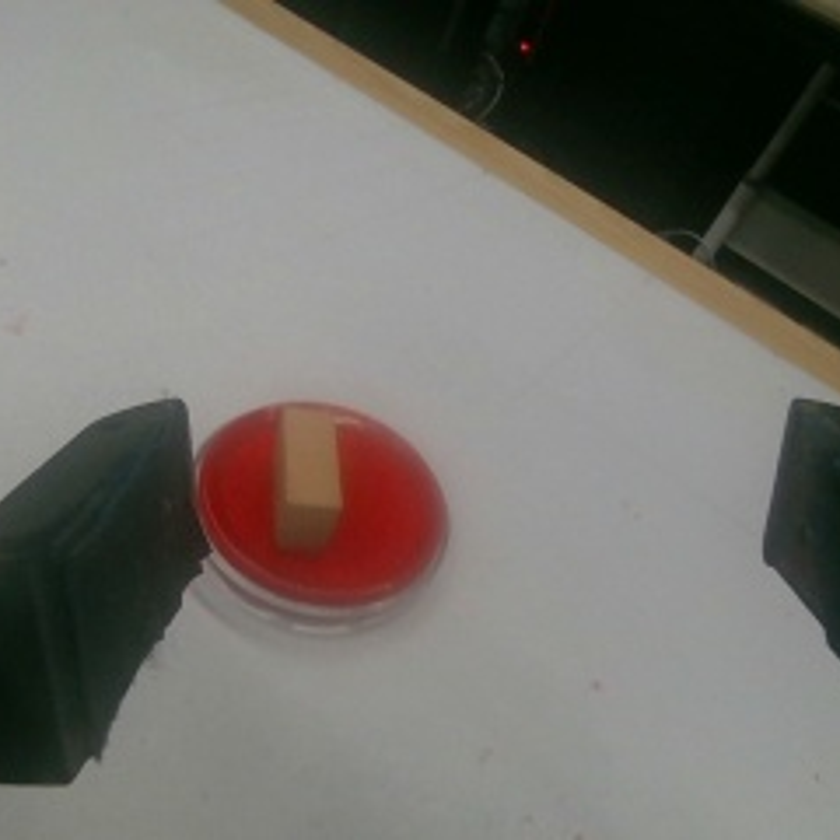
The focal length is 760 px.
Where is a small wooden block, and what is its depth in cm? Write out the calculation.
Pixel: (306, 477)
Edges: (309, 407), (309, 551)
Apparent size = 551 − 407 = 144 px
Real size ≈ 4.1 cm
Depth = focal length × real size ÷ apparent size = 760 × 4.1 ÷ 144 = 21.6 cm
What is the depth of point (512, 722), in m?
0.214
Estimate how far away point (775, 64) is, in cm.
144.1
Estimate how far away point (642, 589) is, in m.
0.264
